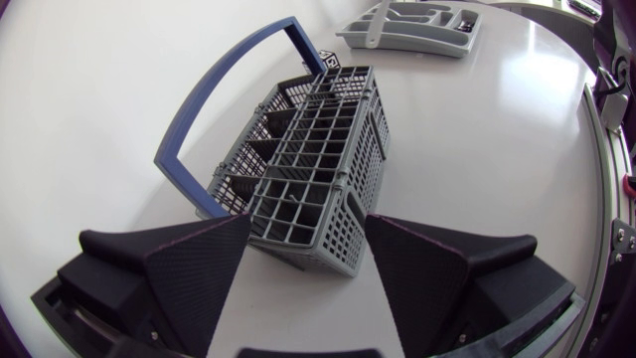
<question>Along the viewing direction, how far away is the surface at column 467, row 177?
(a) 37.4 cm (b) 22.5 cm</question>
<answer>b</answer>
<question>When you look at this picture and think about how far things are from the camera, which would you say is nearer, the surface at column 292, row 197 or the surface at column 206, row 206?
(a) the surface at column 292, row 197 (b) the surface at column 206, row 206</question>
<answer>b</answer>
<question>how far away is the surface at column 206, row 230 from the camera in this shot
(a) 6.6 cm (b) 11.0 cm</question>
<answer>a</answer>
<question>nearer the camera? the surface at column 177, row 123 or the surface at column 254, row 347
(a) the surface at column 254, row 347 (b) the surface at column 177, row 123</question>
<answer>b</answer>
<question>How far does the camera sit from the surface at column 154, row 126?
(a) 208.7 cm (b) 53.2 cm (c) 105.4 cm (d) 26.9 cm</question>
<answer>b</answer>
